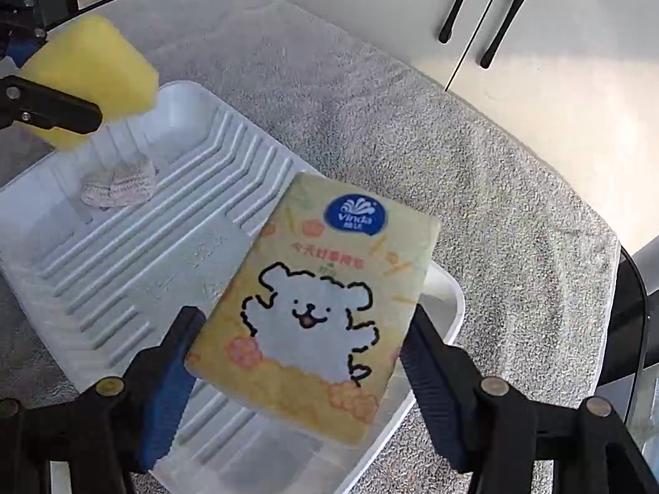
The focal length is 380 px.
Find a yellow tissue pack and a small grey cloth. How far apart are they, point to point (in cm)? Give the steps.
Yellow tissue pack: at (303, 335), depth ~ 9.3 cm
Small grey cloth: at (532, 256), depth ~ 26.9 cm
Gap across the image ~ 18.9 cm
Depth gap = 26.9 - 9.3 = 17.6 cm
Total distance = sqrt(gap across the image**2 + depth gap**2) = sqrt(18.9**2 + 17.6**2) = 25.8 cm
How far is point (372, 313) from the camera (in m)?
0.096
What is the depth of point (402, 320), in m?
0.095
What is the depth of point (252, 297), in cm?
9.9
